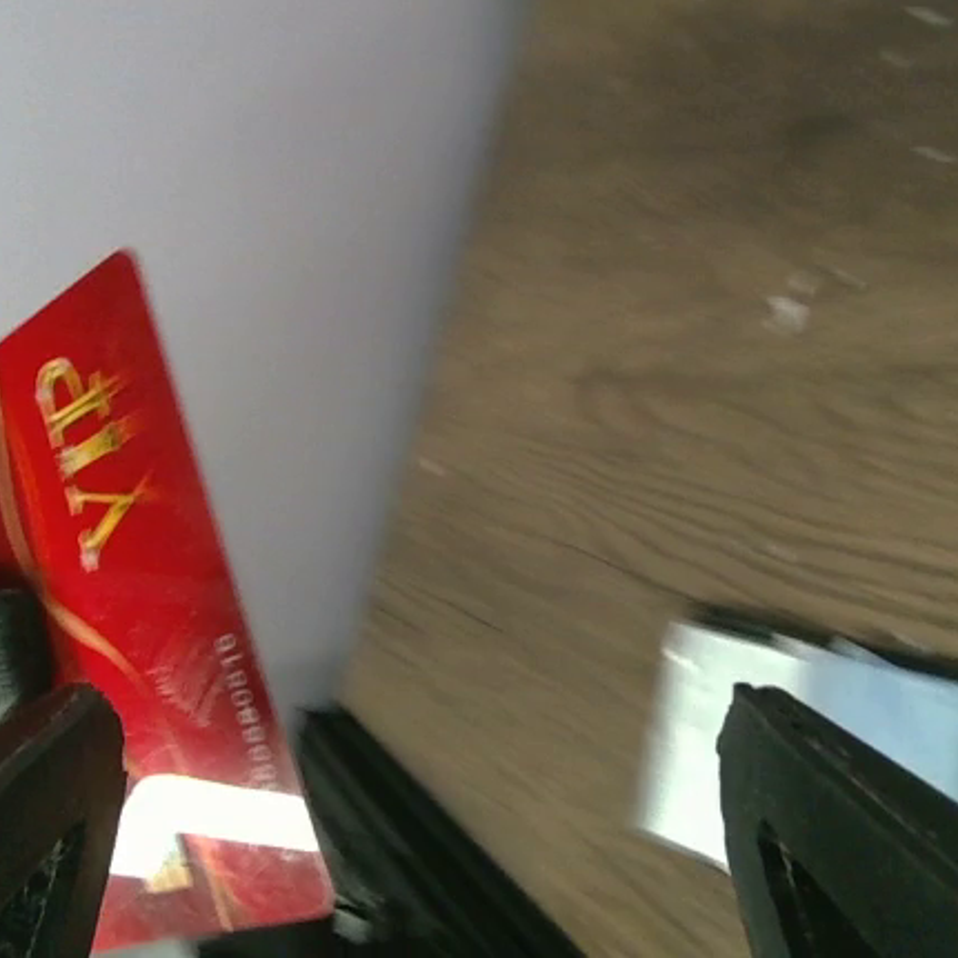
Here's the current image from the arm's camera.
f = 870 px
Along the gripper's pointing direction, the red VIP card located at (x=63, y=452) lies ahead of the fingertips by 1.3 inches.
For pointing at the red VIP card located at (x=63, y=452), the required shift in the wrist image is up.
The side offset from the fingertips to the red VIP card located at (x=63, y=452) works out to 1.9 inches to the left.
